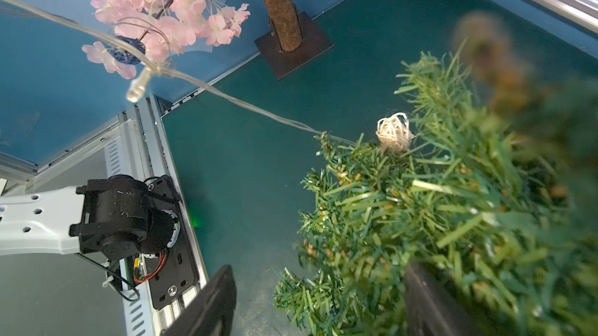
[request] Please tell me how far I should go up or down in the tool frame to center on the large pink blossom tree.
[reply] 0.087m up
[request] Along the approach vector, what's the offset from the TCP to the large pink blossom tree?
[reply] roughly 0.306m
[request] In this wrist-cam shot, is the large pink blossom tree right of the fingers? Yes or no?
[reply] no
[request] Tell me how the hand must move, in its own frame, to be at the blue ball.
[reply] 0.263m left, 0.028m up, 0.288m forward
